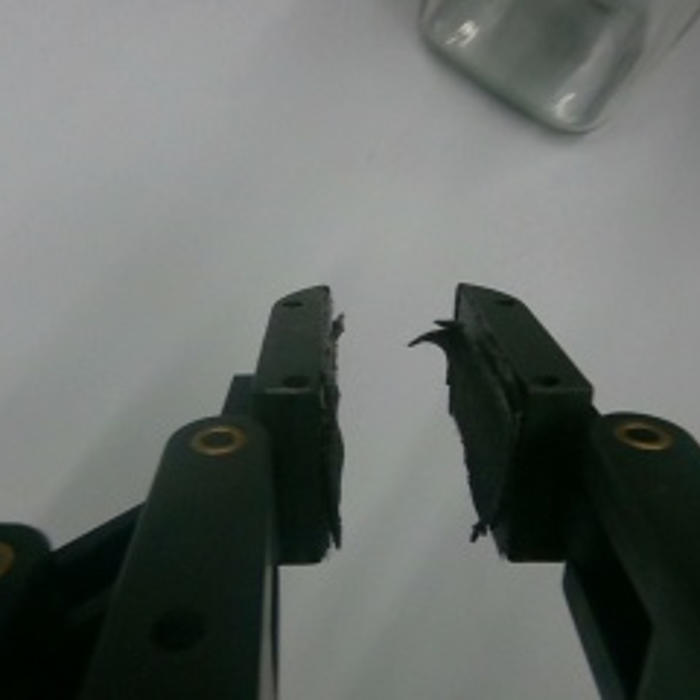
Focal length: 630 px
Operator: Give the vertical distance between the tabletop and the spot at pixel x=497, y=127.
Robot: Around 0.000 meters
